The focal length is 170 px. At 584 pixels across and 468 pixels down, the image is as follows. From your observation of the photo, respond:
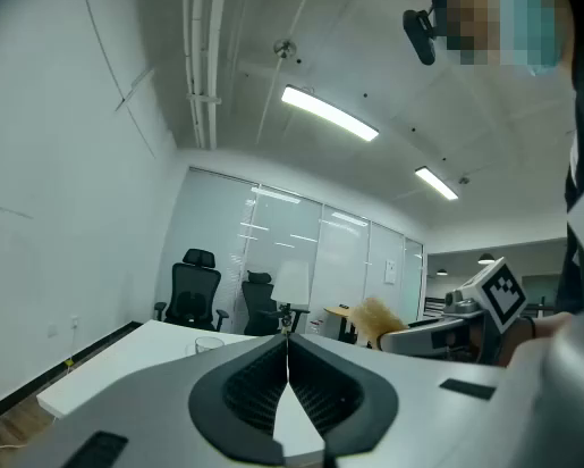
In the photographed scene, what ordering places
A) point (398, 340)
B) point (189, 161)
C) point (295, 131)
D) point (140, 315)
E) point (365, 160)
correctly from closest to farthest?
point (398, 340)
point (140, 315)
point (189, 161)
point (295, 131)
point (365, 160)

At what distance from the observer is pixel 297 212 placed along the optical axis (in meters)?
2.708

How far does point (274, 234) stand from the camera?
8.245ft

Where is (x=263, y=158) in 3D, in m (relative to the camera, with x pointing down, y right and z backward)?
(-1.239, -0.451, -2.685)

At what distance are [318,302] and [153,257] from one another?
2.453m

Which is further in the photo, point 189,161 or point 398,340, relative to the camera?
point 189,161

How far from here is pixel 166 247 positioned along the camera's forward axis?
1947 mm

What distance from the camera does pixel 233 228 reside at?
2.321m

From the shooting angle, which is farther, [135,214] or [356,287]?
[356,287]

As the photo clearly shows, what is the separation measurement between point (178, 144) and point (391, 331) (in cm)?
312.6

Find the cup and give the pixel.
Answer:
(210, 345)

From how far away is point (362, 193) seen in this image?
10.812 ft

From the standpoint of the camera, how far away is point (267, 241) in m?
2.451

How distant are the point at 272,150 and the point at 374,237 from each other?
2.476m

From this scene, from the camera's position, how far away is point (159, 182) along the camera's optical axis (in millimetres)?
1893

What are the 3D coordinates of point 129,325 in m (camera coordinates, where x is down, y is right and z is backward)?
(1.110, -2.047, -1.454)

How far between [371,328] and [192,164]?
2860 mm

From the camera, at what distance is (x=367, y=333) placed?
18.8 centimetres
